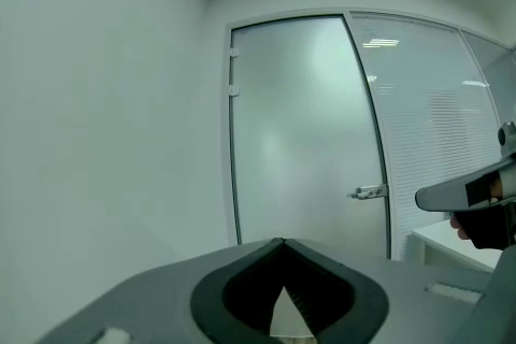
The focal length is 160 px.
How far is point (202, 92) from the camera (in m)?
0.997
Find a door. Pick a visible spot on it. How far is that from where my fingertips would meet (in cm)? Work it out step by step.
Where the fingertips would meet: at (289, 236), depth ≈ 11.0 cm
Door: at (299, 137), depth ≈ 90.4 cm
Forward = object depth - fingertip depth = 90.4 - 11.0 = 79.4 cm
Right of the fingertips ≈ 11.2 cm
Down from the fingertips ≈ -19.2 cm
Total distance = √(forward² + right² + down²) = √(79.4² + 11.2² + (-19.2)²) = 82.5 cm
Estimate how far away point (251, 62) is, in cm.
101.7
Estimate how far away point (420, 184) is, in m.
0.757
